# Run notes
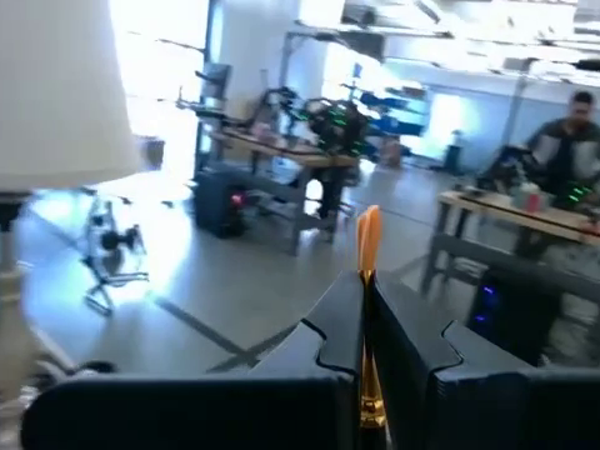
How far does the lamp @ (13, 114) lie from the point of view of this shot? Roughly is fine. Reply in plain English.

0.3 m.

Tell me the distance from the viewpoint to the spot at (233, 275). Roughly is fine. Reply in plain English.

Somewhere near 3.0 m.

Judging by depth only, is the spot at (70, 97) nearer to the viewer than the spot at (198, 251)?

Yes

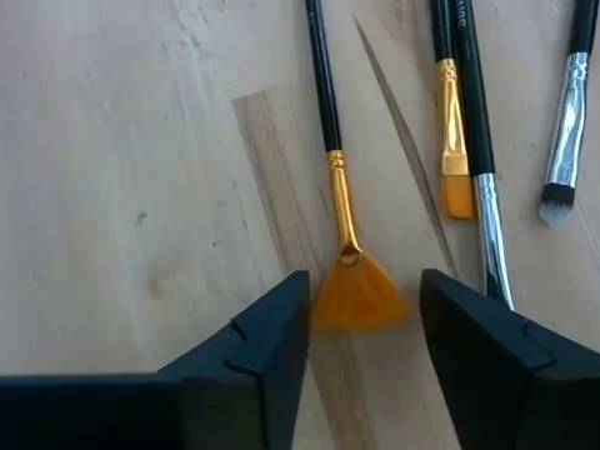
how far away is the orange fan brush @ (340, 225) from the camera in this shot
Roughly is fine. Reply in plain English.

Close to 0.1 m.

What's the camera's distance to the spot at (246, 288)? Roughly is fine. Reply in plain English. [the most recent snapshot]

Somewhere near 0.1 m.

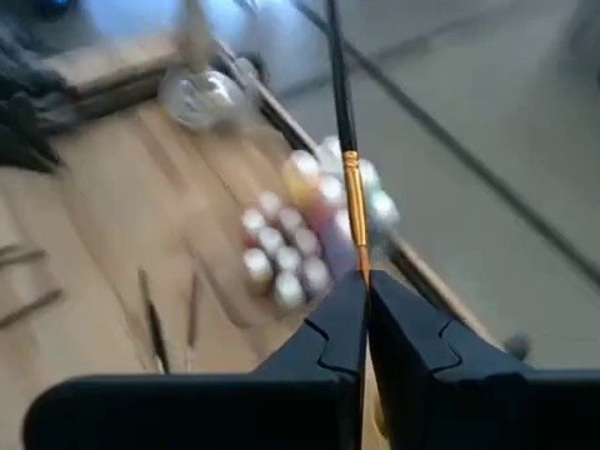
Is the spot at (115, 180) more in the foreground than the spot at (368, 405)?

No

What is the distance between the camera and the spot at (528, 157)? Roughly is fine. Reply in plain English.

Estimated at 1.9 m.

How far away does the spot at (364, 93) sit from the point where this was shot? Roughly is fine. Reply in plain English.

2.1 m.

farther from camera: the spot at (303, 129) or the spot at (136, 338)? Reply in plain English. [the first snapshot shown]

The spot at (303, 129) is more distant.

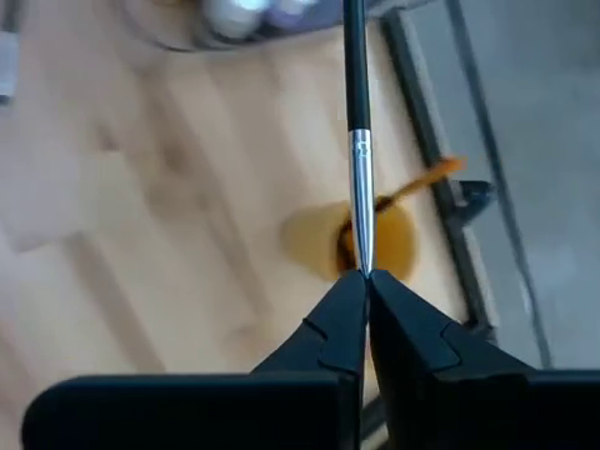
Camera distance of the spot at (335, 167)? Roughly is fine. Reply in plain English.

0.4 m from the camera.

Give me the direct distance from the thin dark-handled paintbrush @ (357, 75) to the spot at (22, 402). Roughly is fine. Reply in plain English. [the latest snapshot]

approx 0.3 m

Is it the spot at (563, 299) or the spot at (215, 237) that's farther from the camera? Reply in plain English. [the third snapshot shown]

The spot at (563, 299) is deeper.

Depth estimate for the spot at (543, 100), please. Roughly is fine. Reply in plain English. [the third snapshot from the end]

Approximately 0.1 m.

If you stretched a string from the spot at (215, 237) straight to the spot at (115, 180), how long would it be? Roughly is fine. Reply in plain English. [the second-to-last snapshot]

approx 0.2 m

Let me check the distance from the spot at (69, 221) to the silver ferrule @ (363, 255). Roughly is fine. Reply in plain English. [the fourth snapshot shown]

Estimated: 0.3 m.

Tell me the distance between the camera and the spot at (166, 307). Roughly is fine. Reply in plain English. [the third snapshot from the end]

Roughly 0.1 m from the viewpoint.

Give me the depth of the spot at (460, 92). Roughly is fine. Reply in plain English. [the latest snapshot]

It's about 1.6 m away.

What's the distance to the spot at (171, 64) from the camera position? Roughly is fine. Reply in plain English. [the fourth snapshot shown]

It's roughly 0.3 m from the lens.

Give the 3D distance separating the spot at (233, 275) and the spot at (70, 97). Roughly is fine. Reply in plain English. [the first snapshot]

Estimated: 2.6 m.

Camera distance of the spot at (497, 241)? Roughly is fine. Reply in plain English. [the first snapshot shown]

About 2.8 m from the camera.

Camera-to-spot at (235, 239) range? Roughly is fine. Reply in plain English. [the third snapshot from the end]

Maybe 0.1 m.

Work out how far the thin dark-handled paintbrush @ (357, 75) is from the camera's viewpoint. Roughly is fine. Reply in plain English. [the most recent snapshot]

0.1 m or so.

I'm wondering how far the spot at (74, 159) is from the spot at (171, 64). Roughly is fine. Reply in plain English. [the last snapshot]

Straight line: 0.1 m.

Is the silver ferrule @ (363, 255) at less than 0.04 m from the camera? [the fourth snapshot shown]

No

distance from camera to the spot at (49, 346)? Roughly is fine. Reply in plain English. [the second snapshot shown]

About 0.1 m.

